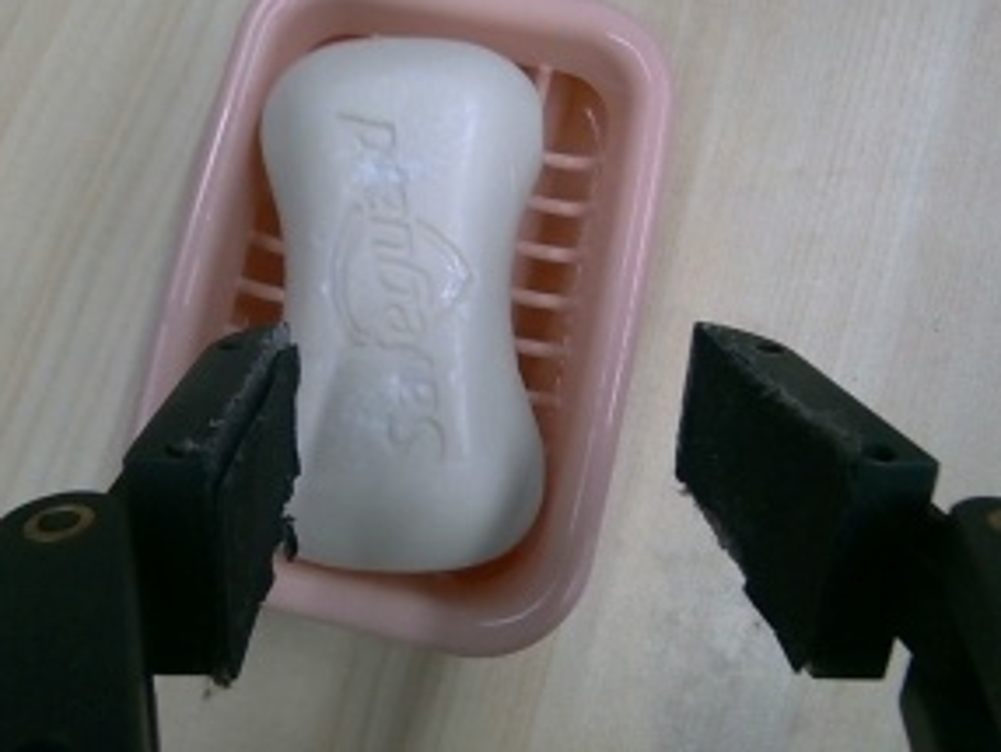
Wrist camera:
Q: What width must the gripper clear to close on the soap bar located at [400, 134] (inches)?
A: About 1.5 in across.
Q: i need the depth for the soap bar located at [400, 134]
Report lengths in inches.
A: Looks like 4.9 in.
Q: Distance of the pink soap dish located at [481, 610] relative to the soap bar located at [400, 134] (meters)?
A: Roughly 0.081 m in a straight line.
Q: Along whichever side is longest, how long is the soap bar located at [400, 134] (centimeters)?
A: Best guess, 8.9 cm.
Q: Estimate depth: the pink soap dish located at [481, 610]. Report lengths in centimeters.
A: Approximately 13.0 cm.
